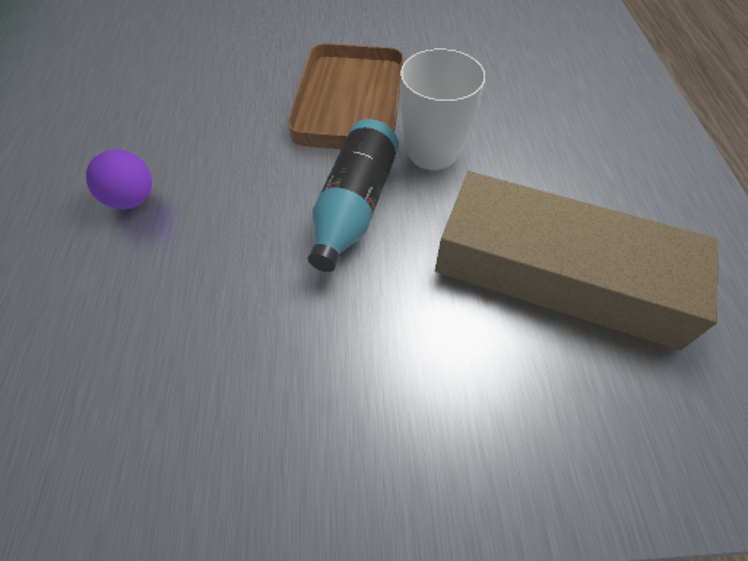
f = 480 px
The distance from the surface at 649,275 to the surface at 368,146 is 31 cm.
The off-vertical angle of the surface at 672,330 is 0°.
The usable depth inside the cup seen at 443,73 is 11 cm.
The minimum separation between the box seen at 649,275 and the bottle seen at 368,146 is 8 cm.
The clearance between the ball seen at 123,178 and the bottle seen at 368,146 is 19 cm.
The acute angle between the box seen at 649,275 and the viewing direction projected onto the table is 68°.
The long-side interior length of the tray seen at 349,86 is 19 cm.
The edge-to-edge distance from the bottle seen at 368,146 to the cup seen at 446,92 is 1 cm.
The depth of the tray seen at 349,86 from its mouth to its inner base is 2 cm.
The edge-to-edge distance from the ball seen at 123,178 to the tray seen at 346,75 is 18 cm.
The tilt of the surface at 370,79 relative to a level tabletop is 0°.
